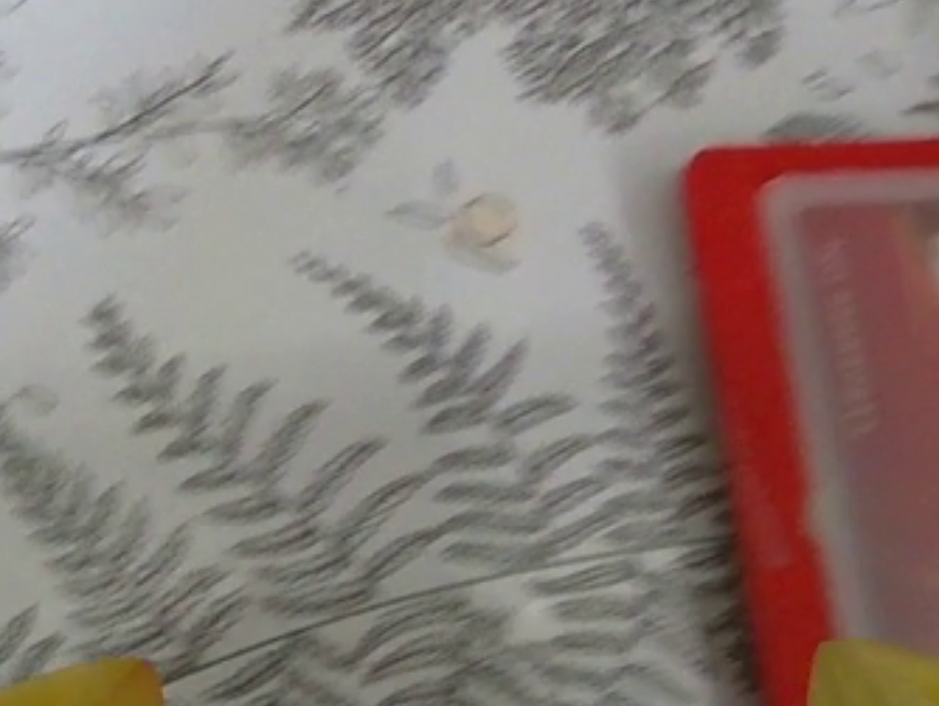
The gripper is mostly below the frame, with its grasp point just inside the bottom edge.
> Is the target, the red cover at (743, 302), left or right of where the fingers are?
Compared with the jaws, the red cover at (743, 302) is off to the right.
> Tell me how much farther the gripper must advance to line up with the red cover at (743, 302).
The along-axis distance from the fingertips to the red cover at (743, 302) works out to 0.071 meters.
